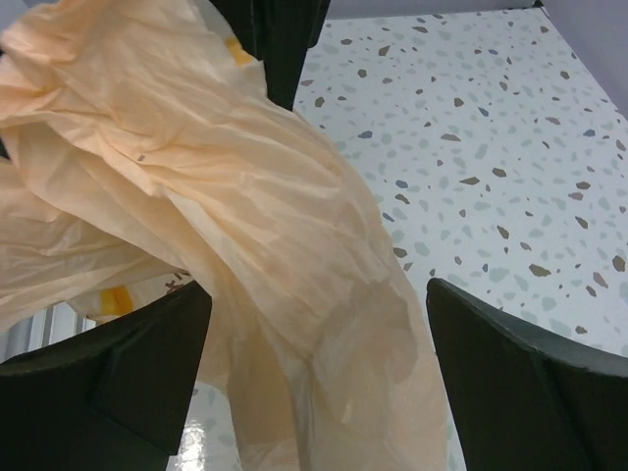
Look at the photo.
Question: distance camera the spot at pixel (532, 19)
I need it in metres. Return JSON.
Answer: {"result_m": 0.675}

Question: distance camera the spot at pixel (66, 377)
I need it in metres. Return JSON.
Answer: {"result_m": 0.066}

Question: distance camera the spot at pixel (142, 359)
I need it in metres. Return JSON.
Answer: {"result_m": 0.093}

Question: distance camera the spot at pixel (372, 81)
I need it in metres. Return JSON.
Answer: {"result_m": 0.569}

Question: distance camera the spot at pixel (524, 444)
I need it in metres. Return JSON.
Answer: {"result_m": 0.079}

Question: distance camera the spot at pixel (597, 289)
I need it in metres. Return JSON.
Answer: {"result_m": 0.432}

